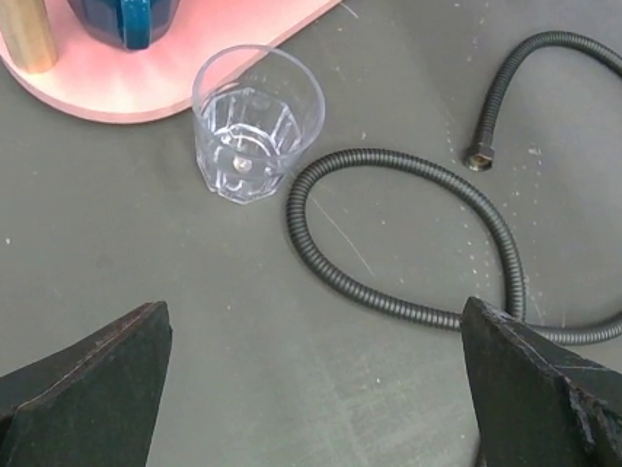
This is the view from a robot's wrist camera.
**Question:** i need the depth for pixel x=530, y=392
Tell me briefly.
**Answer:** About 9.9 centimetres from the camera.

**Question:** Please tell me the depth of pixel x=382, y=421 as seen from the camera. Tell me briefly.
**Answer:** 39.4 centimetres.

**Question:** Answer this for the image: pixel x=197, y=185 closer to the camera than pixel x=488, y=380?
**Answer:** Nope

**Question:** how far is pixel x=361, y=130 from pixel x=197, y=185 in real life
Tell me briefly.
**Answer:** Straight line: 14.6 centimetres.

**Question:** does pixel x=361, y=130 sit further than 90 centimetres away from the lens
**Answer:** Nope

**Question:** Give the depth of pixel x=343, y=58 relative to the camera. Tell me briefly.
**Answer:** Roughly 49.5 centimetres from the viewpoint.

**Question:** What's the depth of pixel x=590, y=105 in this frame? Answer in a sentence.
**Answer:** It's 54.7 centimetres away.

